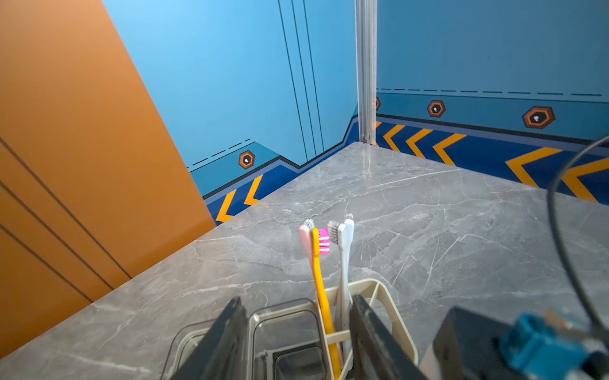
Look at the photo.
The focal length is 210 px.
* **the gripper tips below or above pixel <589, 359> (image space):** Above.
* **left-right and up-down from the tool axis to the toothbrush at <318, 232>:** Right by 1.8 cm, then down by 3.4 cm.
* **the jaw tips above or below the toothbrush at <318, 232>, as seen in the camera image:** Below.
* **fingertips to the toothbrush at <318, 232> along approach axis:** 9.2 cm.
